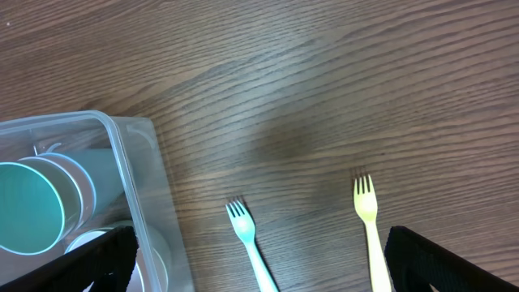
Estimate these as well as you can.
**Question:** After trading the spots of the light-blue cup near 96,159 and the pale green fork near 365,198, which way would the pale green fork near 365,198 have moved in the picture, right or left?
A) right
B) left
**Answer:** B)

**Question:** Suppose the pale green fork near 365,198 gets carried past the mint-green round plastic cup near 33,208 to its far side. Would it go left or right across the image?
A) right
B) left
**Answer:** B)

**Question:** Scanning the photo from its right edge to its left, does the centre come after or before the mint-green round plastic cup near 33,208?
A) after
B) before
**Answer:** B)

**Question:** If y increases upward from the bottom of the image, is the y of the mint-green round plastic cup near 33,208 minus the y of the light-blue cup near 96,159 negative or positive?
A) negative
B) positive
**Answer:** A)

